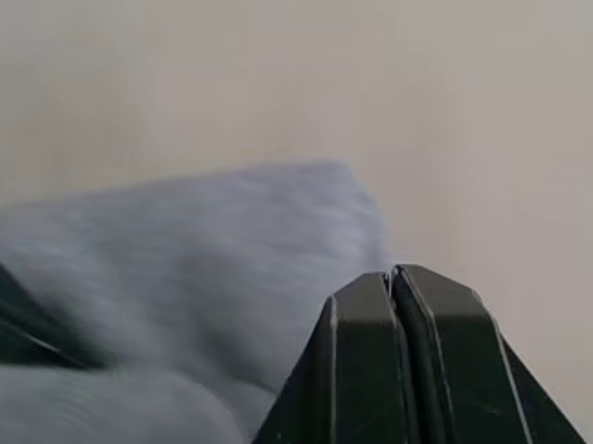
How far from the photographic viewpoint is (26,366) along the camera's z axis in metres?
0.13

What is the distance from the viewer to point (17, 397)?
12.7 centimetres

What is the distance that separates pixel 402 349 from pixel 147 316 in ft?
0.24

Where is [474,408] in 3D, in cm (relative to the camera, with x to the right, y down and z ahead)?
(1.6, 1.7, 6.3)

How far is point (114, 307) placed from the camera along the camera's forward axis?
135 mm

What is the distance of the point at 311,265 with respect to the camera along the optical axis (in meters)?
0.13

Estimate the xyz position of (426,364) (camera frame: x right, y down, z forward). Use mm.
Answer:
(13, 14, 68)

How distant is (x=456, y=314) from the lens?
0.240ft

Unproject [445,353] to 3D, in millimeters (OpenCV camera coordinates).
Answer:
(14, 13, 68)

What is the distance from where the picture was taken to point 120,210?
14.4cm

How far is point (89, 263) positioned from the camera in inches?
5.47

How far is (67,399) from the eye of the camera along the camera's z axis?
0.412 feet

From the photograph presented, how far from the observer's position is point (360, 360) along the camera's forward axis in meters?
0.07
